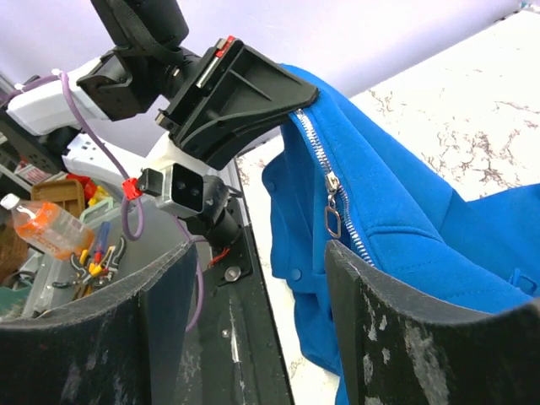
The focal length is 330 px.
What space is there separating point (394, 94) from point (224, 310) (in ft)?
1.80

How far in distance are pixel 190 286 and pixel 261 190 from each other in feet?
1.81

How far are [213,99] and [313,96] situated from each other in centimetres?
8.6

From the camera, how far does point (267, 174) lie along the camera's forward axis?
37.9 centimetres

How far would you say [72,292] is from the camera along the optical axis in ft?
2.38

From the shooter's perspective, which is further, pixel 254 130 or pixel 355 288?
pixel 254 130

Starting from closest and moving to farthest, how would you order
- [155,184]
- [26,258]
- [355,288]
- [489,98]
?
[355,288]
[155,184]
[489,98]
[26,258]

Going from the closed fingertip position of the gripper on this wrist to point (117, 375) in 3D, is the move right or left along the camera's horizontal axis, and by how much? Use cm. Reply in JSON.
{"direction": "left", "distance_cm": 2.9}

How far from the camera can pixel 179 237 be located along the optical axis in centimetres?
68.8

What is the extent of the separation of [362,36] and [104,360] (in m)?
0.79

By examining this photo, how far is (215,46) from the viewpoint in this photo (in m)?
0.27

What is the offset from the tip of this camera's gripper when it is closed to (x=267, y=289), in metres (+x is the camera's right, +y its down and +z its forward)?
(-0.003, 0.117, 0.382)

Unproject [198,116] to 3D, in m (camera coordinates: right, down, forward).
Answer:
(-0.061, -0.073, 0.271)

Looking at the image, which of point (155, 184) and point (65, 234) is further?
point (65, 234)

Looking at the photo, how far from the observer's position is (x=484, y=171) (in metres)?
0.50

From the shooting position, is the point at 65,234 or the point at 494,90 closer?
the point at 494,90

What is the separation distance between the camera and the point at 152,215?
78.4 cm

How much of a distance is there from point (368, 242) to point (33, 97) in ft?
1.53

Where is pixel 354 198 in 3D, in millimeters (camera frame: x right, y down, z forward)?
(49, -4, 196)

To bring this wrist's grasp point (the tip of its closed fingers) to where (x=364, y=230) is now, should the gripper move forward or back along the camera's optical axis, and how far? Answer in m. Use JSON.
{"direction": "forward", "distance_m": 0.041}

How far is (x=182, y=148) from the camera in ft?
0.89

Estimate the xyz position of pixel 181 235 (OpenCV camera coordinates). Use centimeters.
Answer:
(-18.9, 6.4, 68.9)

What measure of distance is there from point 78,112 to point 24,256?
2.06 metres

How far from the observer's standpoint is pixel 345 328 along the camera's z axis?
0.10 m

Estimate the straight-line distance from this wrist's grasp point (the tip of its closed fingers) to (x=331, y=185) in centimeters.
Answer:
7.9

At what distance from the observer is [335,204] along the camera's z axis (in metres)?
0.21

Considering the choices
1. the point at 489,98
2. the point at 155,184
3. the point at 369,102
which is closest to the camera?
the point at 155,184
